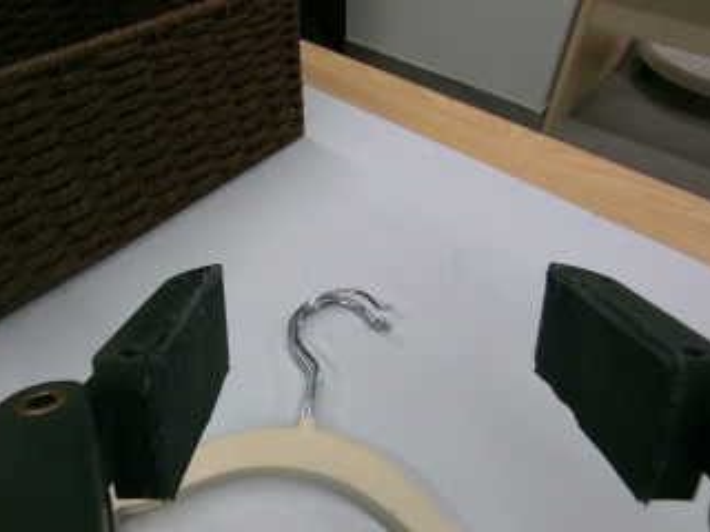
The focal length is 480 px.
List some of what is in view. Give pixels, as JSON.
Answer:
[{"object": "chrome wire hook", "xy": [293, 331]}, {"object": "cream plastic clothes hanger", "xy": [300, 464]}]

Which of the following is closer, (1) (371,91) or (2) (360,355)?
(2) (360,355)

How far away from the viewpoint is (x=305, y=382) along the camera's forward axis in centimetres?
24.6

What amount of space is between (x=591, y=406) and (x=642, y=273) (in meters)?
0.245

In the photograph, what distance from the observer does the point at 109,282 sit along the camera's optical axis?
28.9 centimetres

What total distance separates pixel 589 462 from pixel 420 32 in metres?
1.449

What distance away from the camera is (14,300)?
26.4cm

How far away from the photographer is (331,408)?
0.773 ft

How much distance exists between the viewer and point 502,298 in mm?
281

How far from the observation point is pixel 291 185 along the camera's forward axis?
0.350m

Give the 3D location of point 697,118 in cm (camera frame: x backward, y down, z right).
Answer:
(-147.4, -44.5, 103.2)

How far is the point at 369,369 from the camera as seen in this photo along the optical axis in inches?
9.87

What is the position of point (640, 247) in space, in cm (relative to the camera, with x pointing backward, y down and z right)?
(-30.7, -1.2, 17.9)

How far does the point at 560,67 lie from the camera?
1295 mm

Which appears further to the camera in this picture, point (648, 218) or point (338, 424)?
point (648, 218)

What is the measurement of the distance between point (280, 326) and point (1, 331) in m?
0.159

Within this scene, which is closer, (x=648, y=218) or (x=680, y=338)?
(x=680, y=338)
